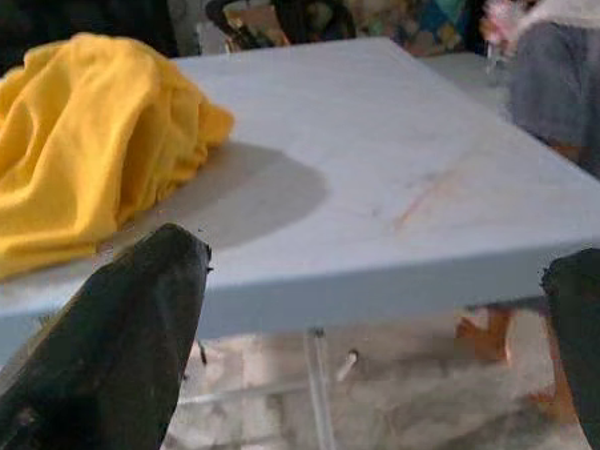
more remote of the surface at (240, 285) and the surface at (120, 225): the surface at (120, 225)
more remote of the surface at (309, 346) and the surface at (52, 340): the surface at (309, 346)
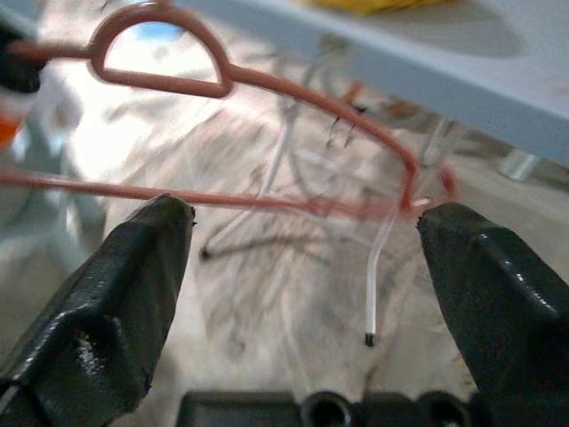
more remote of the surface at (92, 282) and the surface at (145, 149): the surface at (145, 149)
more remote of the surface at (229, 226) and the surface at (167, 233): the surface at (229, 226)
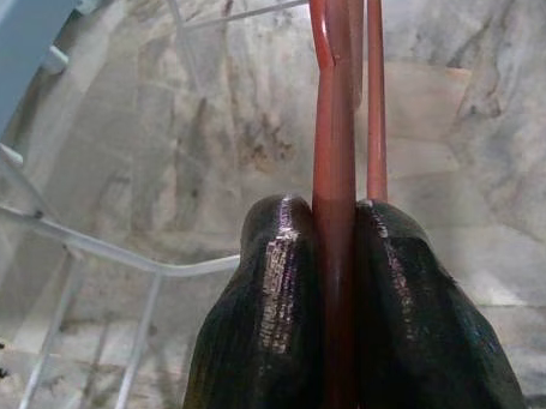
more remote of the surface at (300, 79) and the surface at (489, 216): the surface at (300, 79)
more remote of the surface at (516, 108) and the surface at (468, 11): the surface at (468, 11)
